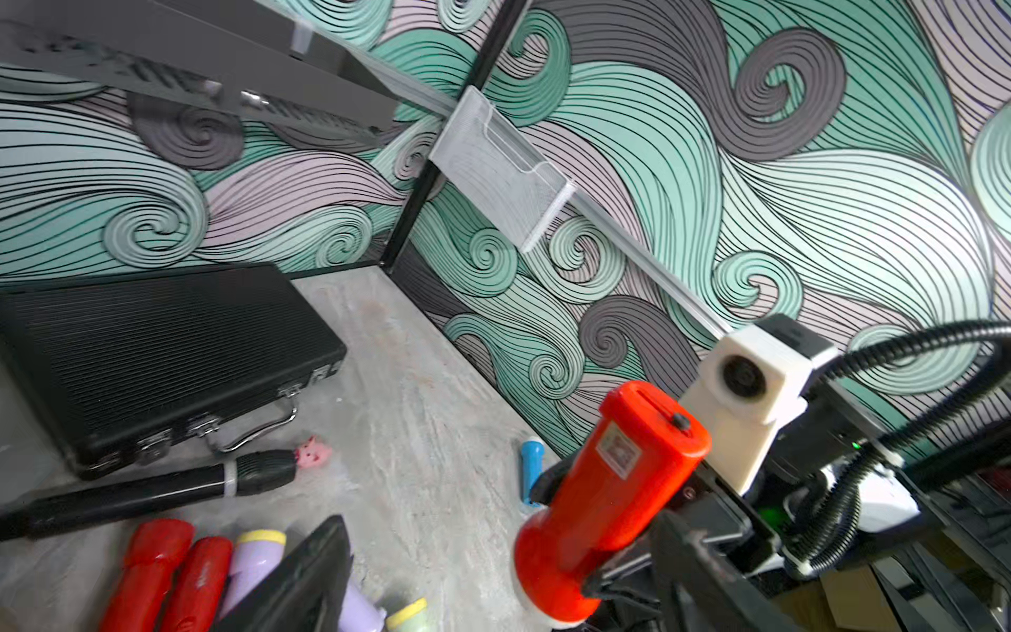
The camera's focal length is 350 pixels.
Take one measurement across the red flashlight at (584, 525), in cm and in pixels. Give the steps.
Physical size ≈ 11.2 cm
Edges: (526, 606), (674, 401)
Size in the image = √((674 − 526)² + (606 − 401)²) = 253 px
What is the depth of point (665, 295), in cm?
69.1
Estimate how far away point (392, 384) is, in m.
0.651
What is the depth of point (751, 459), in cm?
18.2
